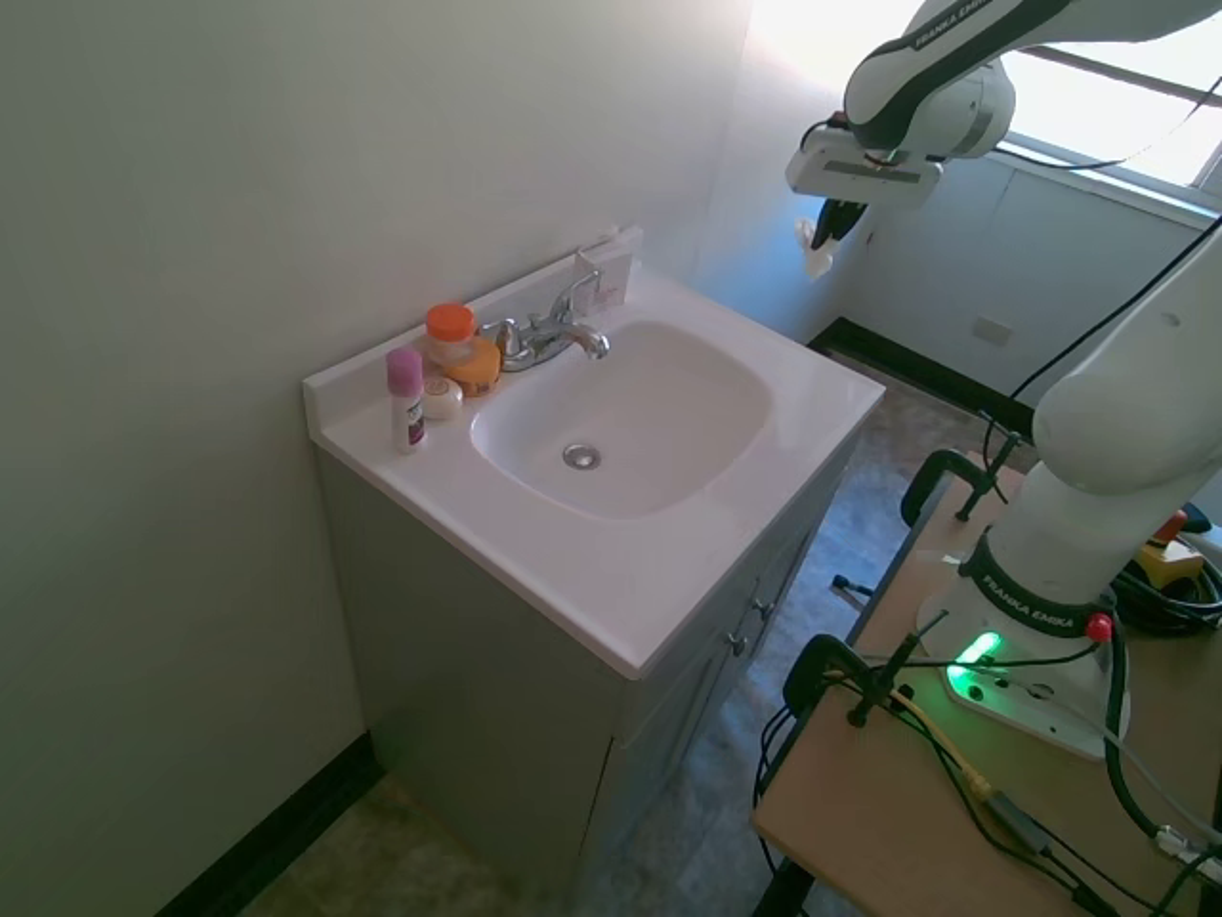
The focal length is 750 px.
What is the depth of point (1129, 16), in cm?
60.0
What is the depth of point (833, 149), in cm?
93.0
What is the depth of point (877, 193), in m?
0.992
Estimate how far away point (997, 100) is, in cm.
78.1
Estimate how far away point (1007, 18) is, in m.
0.639
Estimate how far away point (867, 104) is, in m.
0.773
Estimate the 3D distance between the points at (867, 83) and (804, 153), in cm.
17.4
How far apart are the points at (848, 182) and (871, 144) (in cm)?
17.8
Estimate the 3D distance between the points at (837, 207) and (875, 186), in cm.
5.4
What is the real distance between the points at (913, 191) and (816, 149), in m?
0.164
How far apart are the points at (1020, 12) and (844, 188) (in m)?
0.352
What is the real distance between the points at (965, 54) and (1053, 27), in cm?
7.0
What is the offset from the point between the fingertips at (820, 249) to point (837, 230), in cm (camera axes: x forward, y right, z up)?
-4.0, 1.3, 1.5
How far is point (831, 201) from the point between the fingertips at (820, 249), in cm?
8.0
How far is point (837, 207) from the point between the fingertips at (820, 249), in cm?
8.2
